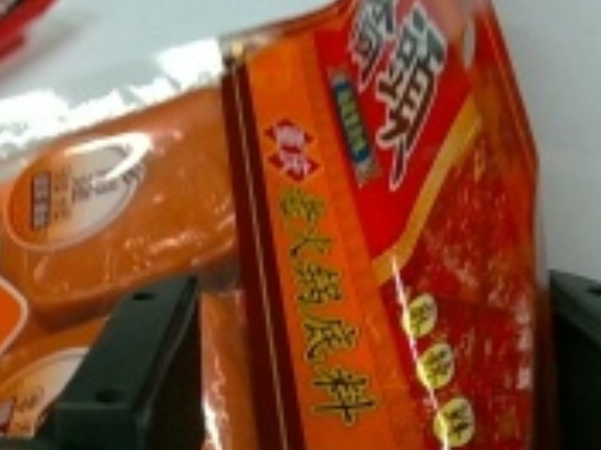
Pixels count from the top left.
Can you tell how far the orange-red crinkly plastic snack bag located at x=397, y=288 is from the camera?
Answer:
about 14.2 cm
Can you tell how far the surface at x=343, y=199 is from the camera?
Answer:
about 16.2 cm
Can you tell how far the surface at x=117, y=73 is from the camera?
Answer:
about 25.3 cm
